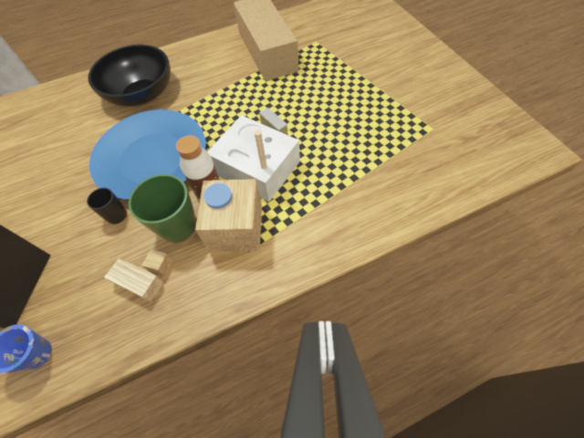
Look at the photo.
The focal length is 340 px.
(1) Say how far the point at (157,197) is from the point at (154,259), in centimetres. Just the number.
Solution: 9.0
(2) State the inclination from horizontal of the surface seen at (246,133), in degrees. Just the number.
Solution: 0
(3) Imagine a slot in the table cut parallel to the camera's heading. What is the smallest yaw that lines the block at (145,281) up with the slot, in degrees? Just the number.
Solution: 61
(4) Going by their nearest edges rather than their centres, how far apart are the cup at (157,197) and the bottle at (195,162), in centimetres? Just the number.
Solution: 1.1
